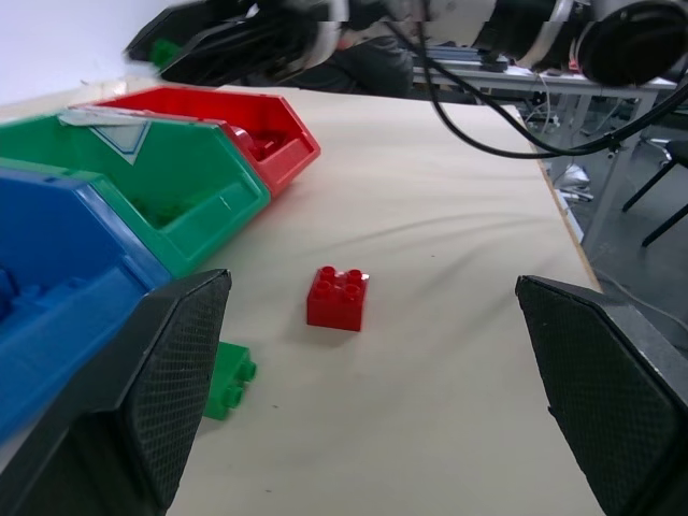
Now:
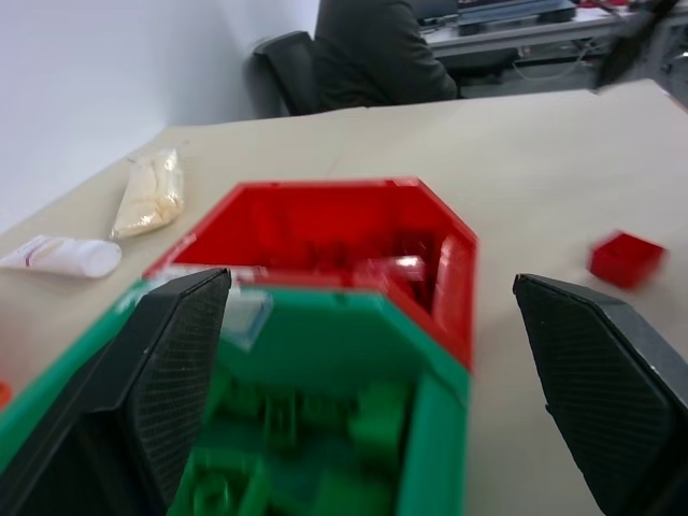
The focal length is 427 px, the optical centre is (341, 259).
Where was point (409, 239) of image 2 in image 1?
[270, 138]
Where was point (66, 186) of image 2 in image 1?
[17, 92]
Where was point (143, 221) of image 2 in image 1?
[82, 119]
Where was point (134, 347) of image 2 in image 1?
on the gripper
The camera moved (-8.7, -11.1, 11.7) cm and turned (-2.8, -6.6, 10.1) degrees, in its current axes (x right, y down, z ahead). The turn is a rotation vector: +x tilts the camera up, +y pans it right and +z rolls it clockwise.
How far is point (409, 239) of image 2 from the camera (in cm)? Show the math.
Same point in image 1: (270, 138)
Lens distortion: small
With the camera's turn undone = (270, 138) rotated by (2.8, 6.6, -10.1) degrees = (297, 127)
Parallax in x = 297 − 409 = -112 px
Pixels from centre = 297 − 341 = -44 px
Depth = (focal length × move right − pixels from centre × move ahead) ÷ parallax = (427 × (-8.7) − (-44) × 11.7) ÷ (-112) = (-3714.9 − (-514.8)) ÷ (-112) = -3200.1 ÷ (-112) = 28.6 cm
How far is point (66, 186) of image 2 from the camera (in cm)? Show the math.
Same point in image 1: (17, 92)
Lens distortion: small
With the camera's turn undone = (17, 92) rotated by (2.8, 6.6, -10.1) degrees = (60, 134)
Parallax in y = 134 − 186 = -52 px
Pixels from centre = 134 − 259 = -125 px
Depth = (focal length × move down − pixels from centre × move ahead) ÷ parallax = (427 × (-11.1) − (-125) × 11.7) ÷ (-52) = (-4739.7 − (-1462.5)) ÷ (-52) = -3277.2 ÷ (-52) = 63.0 cm
